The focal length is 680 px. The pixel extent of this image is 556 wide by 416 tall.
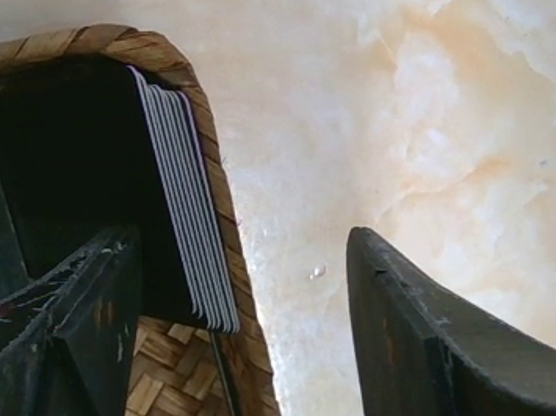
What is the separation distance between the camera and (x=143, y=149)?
0.14m

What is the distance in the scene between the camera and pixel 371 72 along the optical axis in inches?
9.09

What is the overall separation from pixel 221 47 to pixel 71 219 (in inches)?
3.03

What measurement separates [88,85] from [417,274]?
3.26 inches

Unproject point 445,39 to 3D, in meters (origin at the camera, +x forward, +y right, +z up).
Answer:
(0.237, 0.059, 0.060)

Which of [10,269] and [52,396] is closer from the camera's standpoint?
[52,396]

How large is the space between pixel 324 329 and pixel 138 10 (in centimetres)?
12.4

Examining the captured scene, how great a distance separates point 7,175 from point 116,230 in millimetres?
75

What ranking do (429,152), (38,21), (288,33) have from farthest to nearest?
(429,152) > (288,33) > (38,21)

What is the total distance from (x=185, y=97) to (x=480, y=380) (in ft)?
0.28

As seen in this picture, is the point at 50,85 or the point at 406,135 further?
the point at 406,135

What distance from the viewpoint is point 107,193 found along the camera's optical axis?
156 mm

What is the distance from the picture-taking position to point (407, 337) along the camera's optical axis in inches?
3.66

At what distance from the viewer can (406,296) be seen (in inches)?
4.05

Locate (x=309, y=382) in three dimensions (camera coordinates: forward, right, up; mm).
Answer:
(241, 11, -60)

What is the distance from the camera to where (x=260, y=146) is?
224mm

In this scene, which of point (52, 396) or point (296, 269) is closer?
point (52, 396)

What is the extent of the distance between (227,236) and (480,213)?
0.14 metres

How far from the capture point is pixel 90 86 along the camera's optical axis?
0.483ft

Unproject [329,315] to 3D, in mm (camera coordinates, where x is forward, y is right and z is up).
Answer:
(240, 18, -37)

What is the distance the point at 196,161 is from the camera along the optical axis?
0.454 ft

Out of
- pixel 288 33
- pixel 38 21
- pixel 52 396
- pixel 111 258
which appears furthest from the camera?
pixel 288 33

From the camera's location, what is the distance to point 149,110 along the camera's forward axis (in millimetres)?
134
